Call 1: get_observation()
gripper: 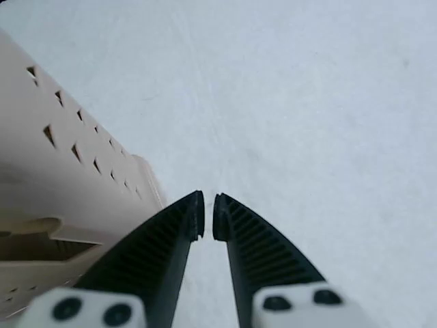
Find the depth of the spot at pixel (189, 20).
0.273 meters

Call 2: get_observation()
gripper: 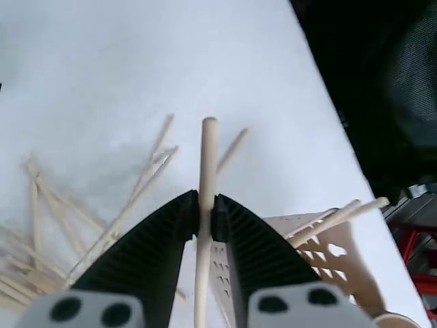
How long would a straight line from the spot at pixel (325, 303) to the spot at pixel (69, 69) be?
0.335 meters

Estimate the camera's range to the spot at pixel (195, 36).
0.390 meters

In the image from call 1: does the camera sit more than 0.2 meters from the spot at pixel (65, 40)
yep

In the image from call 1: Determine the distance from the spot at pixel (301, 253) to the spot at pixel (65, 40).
0.288 meters

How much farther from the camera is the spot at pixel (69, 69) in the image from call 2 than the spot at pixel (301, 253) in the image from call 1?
0.226 meters

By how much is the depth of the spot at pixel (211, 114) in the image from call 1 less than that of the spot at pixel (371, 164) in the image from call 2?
0.488 meters

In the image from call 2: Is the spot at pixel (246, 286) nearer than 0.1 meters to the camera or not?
yep

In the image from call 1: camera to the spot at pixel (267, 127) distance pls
0.233 meters

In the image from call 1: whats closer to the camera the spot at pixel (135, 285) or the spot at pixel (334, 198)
the spot at pixel (135, 285)

